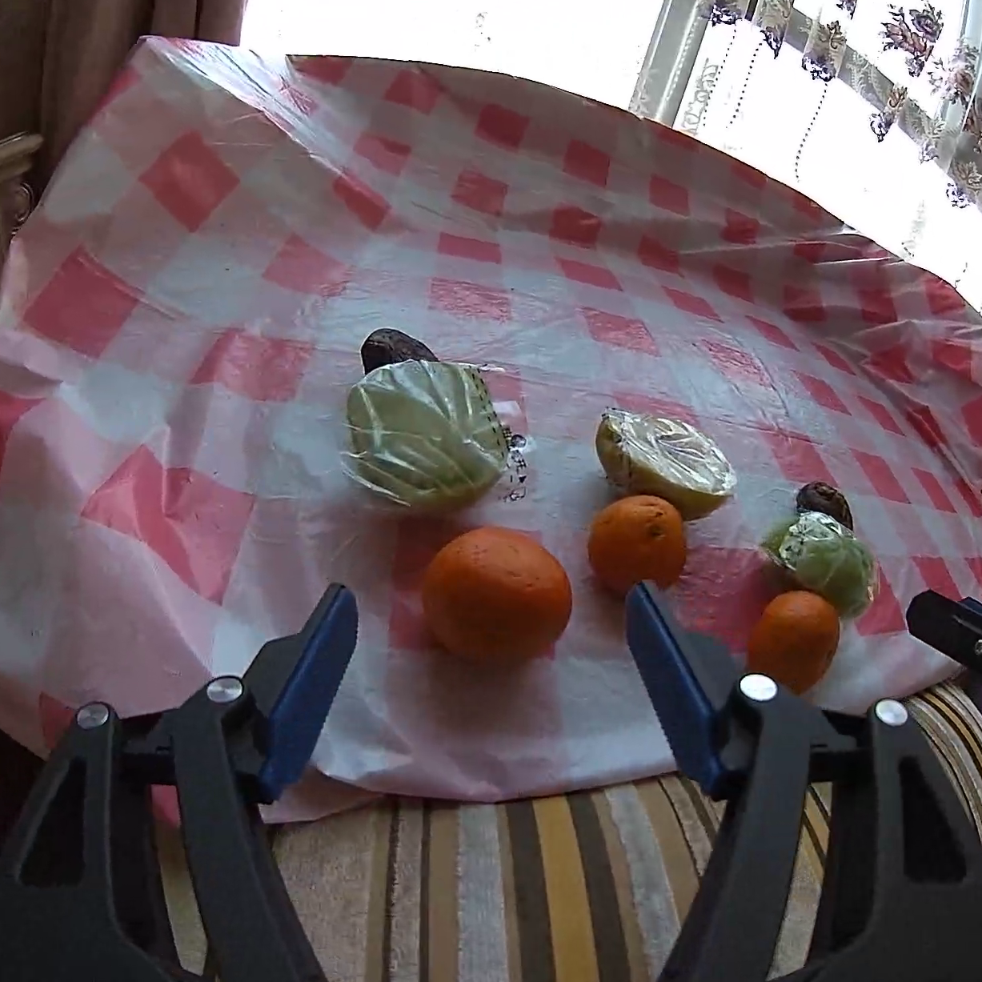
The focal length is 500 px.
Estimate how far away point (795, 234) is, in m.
0.55
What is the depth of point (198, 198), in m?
0.24
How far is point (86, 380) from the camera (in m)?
0.17
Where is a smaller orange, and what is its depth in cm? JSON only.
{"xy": [636, 543], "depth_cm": 16.4}
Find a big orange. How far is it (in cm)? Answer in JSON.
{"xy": [498, 592], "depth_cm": 13.3}
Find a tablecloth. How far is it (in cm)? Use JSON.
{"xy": [192, 206], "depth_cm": 23.5}
